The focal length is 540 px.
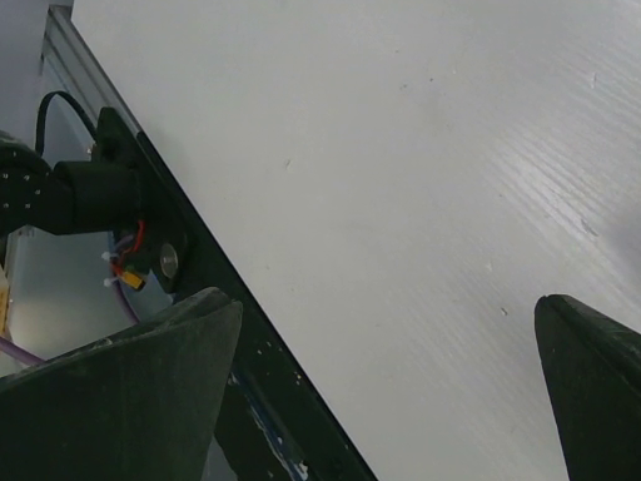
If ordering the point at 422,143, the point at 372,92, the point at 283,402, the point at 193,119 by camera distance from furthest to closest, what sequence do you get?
the point at 193,119
the point at 283,402
the point at 372,92
the point at 422,143

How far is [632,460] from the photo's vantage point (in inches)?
3.30

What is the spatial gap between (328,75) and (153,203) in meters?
0.24

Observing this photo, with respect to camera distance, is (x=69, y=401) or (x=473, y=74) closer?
(x=69, y=401)

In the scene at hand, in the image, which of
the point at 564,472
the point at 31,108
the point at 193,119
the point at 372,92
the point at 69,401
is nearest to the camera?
the point at 69,401

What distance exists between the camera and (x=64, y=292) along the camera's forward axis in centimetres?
74.1

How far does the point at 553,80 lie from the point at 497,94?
28 millimetres

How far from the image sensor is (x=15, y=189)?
0.43 meters

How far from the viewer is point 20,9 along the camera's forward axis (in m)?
0.66

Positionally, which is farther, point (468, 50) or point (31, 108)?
point (31, 108)

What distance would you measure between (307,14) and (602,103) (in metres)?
0.20

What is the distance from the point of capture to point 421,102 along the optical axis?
0.888ft

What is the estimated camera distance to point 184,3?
1.450ft

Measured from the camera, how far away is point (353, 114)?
12.16 inches

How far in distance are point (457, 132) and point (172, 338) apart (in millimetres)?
187

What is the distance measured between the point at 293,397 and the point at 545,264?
0.22 m

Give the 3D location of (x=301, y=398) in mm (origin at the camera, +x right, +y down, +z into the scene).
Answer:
(-12, 108, 376)

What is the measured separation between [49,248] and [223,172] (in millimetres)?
456

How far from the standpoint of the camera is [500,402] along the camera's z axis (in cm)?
25.2

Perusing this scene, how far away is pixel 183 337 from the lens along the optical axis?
0.12 meters

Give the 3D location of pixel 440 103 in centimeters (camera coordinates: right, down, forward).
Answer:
(6.0, -6.8, 26.2)

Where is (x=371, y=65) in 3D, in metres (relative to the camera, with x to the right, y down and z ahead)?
(0.029, -0.096, 0.295)

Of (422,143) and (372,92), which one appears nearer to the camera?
(422,143)
